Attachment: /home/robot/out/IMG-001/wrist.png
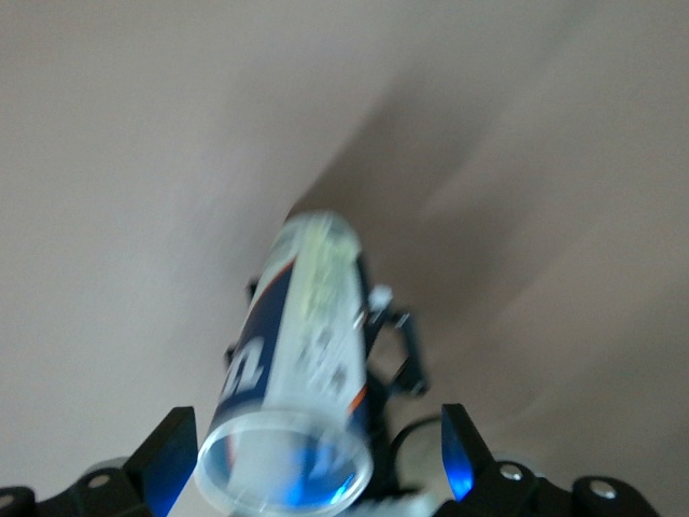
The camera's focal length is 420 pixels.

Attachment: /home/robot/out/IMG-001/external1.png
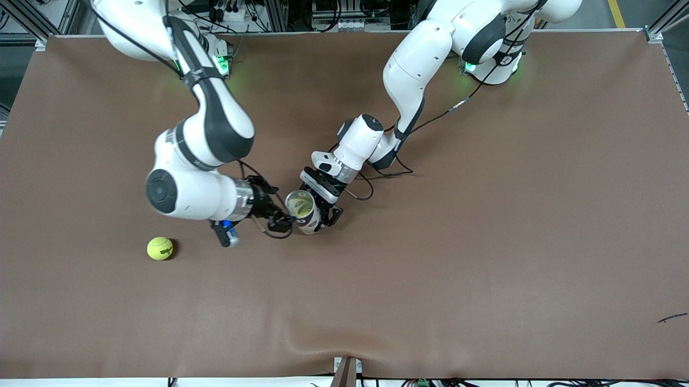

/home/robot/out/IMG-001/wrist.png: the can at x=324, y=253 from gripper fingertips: 13 centimeters
